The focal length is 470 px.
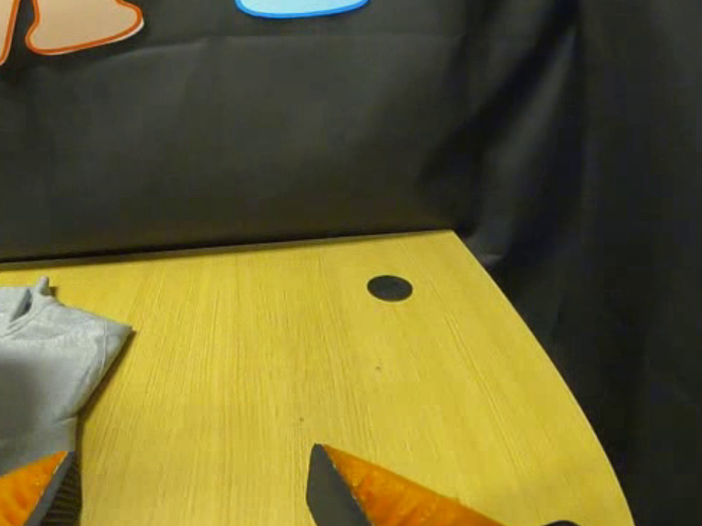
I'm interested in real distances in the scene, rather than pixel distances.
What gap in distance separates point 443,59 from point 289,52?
21.8cm

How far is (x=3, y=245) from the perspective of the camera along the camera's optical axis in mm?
556

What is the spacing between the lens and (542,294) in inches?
33.26

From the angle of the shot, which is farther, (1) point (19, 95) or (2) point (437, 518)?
(1) point (19, 95)

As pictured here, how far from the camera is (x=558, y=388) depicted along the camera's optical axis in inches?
17.94

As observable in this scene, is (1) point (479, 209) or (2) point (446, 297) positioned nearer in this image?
(2) point (446, 297)

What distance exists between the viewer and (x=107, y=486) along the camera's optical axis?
0.301 metres

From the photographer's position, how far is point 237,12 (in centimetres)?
49.0

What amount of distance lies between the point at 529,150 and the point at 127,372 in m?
0.673

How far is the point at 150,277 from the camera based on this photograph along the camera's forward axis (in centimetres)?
60.3

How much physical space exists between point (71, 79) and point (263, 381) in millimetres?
479

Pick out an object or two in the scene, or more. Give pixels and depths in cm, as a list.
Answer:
- warm yellow wooden tabletop (261, 430): 39.0 cm
- plain matt black cloth wall (564, 140): 69.2 cm

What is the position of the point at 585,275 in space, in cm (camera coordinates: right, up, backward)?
(42.9, -2.3, -75.3)

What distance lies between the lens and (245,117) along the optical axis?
56.4 cm

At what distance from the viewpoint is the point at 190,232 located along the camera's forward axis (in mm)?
631

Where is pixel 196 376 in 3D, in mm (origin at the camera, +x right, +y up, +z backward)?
(-152, -134, -443)

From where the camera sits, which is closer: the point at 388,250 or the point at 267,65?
the point at 267,65

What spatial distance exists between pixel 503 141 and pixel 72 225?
66.9 cm
